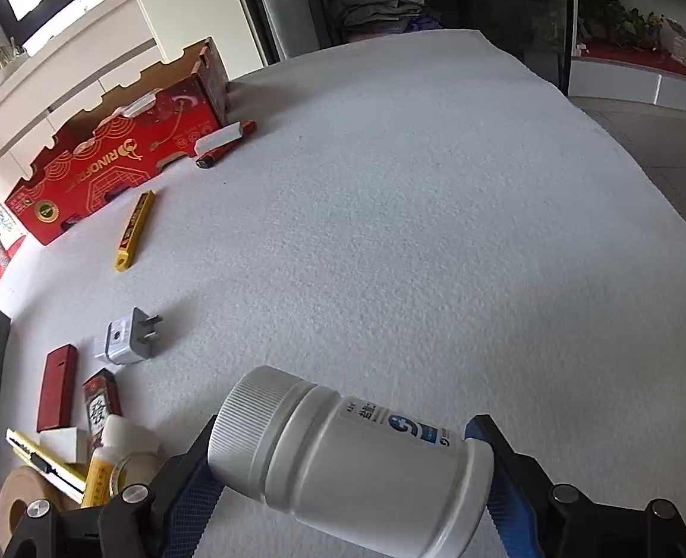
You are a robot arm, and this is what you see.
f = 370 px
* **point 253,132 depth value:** 35.7 centimeters
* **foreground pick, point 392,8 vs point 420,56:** point 420,56
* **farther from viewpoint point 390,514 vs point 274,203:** point 274,203
